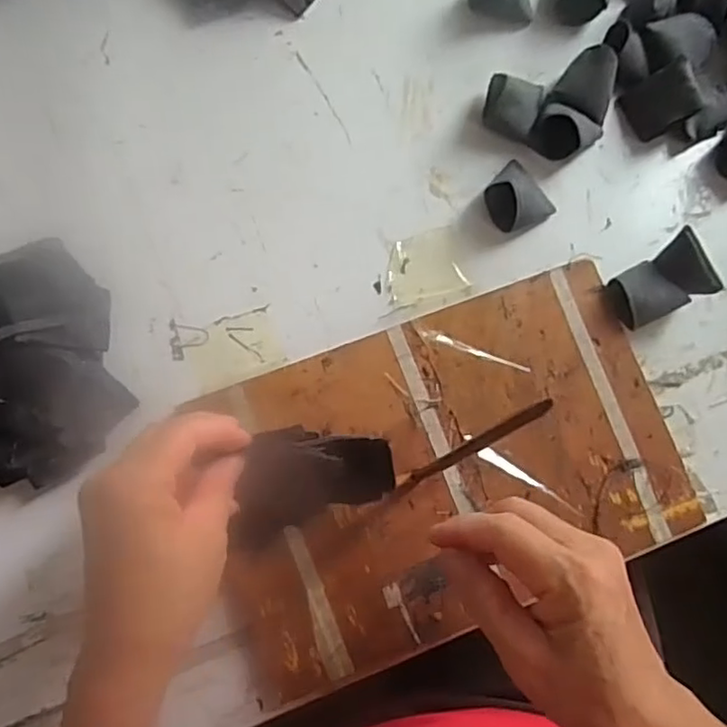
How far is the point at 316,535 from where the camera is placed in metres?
0.357

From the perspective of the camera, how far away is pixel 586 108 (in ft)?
1.414

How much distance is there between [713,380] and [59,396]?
397 millimetres

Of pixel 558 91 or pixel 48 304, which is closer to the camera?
pixel 48 304

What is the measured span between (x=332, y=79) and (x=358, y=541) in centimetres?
30.0

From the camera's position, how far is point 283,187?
0.416m

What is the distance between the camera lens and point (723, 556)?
1017 millimetres

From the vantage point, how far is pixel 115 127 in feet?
1.369

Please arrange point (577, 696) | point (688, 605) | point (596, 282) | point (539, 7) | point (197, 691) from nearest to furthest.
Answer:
1. point (577, 696)
2. point (197, 691)
3. point (596, 282)
4. point (539, 7)
5. point (688, 605)

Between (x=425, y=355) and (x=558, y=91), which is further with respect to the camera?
(x=558, y=91)

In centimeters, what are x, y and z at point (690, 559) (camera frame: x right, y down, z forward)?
(55.8, 33.8, 106.8)

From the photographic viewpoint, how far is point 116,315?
389 millimetres

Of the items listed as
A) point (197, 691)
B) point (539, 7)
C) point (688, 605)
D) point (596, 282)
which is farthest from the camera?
point (688, 605)

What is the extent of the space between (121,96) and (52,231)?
9.9 centimetres

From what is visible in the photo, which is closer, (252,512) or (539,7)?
(252,512)

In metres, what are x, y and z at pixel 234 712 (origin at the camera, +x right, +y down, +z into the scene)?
(-0.073, 0.198, 0.344)

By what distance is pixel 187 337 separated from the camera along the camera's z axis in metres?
0.390

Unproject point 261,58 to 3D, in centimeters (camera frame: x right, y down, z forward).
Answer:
(-6.7, -19.9, 43.6)

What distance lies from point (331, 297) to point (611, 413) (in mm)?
186

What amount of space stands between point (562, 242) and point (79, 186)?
30.7 cm

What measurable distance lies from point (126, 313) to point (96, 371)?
0.043m

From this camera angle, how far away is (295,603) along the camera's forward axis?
13.75 inches

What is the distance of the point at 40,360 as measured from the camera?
351 millimetres
